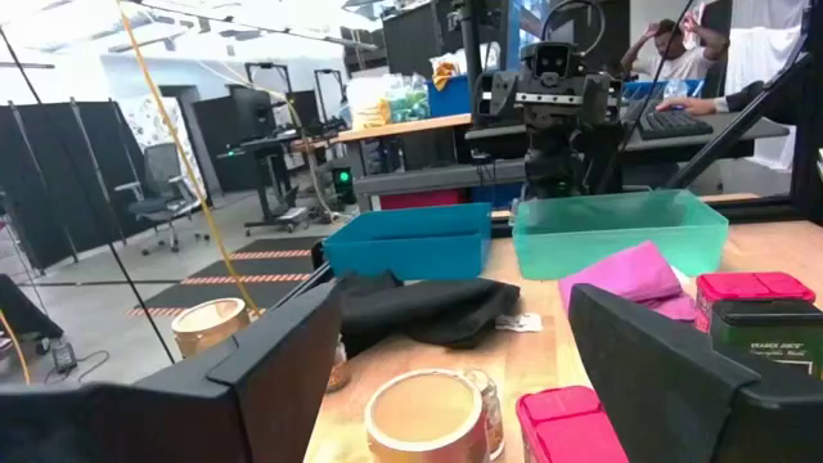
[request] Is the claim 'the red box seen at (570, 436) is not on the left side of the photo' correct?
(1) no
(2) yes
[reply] (2) yes
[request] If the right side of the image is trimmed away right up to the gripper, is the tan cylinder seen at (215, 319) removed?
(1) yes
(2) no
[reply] (2) no
